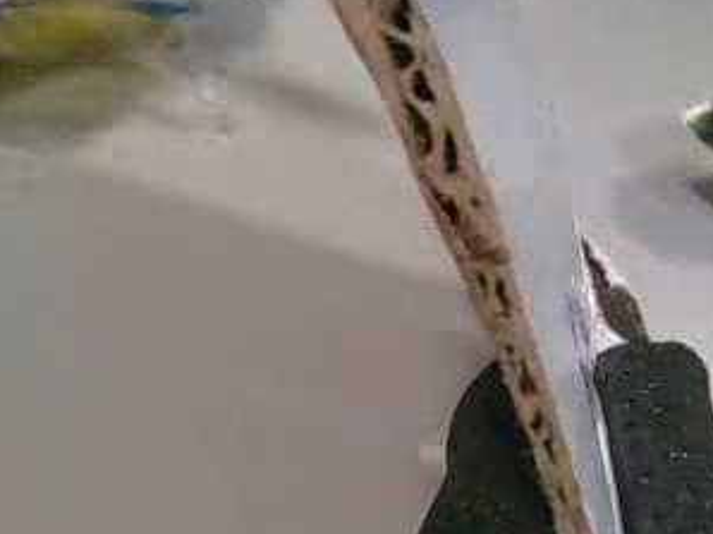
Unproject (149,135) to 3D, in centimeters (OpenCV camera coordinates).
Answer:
(-4.8, -3.1, 24.3)

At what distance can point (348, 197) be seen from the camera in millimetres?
233

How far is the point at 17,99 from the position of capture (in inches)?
9.73

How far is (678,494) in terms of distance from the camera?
6.4cm

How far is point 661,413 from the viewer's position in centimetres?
7.1

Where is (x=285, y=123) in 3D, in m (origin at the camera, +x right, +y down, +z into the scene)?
(-0.018, -0.036, 0.258)

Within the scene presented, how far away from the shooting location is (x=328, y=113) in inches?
10.45

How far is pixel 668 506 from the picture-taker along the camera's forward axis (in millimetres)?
63

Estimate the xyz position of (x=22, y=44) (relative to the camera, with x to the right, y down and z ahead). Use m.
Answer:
(-0.077, -0.051, 0.243)

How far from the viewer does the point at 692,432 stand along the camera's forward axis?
69mm

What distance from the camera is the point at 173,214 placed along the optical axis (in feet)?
0.709

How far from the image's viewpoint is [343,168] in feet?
0.799
